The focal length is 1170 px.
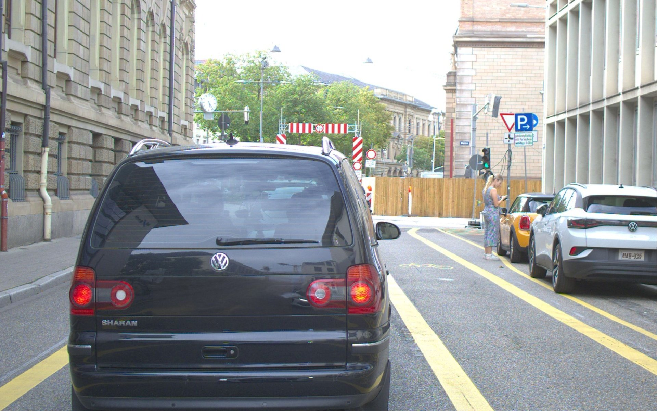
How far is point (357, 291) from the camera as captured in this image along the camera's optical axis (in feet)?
19.3

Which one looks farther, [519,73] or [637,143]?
[519,73]

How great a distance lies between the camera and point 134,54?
120 feet

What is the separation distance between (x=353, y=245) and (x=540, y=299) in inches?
420

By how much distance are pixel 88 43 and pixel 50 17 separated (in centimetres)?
418

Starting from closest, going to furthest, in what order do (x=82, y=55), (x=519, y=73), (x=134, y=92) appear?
(x=82, y=55) < (x=134, y=92) < (x=519, y=73)

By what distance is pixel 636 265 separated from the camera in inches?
640

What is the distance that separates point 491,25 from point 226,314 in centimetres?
6012

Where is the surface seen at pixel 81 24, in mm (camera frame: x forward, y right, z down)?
(29160, -6080, -4365)

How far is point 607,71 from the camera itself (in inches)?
1450

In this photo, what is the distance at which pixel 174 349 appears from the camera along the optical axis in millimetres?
5834

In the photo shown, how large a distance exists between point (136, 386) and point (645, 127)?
1133 inches

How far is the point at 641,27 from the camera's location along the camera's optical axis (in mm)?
32892

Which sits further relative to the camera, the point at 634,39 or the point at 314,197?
the point at 634,39

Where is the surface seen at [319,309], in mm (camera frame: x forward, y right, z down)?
(5818, -32, 532)

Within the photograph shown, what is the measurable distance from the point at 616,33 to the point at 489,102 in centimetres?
2747

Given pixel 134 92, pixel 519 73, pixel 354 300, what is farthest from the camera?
pixel 519 73

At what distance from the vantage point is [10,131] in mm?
22184

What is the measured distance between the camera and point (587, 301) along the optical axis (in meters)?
16.2

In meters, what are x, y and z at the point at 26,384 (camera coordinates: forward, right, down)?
(8.94, -2.29, 1.39)

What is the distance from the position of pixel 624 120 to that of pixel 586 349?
24868 mm

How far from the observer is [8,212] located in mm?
21980

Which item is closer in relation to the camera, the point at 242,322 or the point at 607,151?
the point at 242,322
